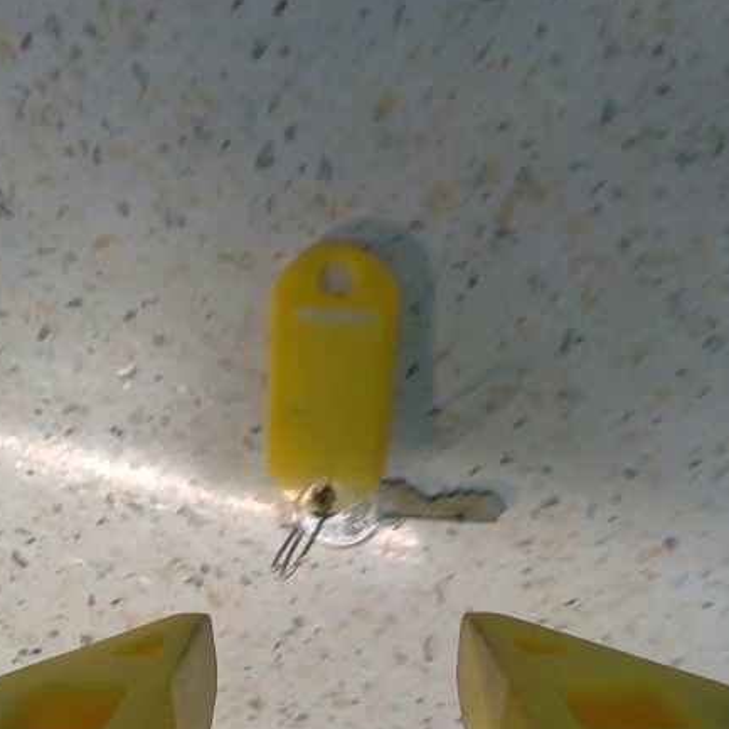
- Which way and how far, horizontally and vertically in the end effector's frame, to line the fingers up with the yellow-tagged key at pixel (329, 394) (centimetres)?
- Left: 0.1 centimetres and up: 2.2 centimetres.
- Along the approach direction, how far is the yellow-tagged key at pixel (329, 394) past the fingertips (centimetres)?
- About 3.6 centimetres.
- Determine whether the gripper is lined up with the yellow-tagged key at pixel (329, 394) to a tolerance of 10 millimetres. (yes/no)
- No.
